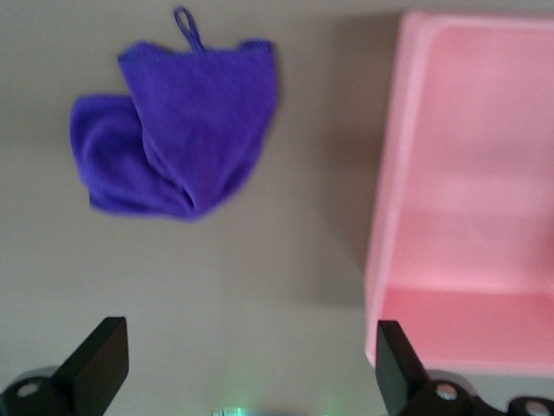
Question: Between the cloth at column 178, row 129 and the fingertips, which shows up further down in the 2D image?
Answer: the fingertips

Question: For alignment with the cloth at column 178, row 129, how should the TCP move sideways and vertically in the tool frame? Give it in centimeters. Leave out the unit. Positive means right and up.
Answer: [-8.1, 7.4]

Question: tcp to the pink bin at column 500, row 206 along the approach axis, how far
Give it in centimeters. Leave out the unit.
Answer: 26.0

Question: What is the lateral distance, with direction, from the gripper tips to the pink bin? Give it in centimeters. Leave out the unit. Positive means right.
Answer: 23.1

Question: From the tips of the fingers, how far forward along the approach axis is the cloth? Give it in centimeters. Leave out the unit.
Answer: 22.1

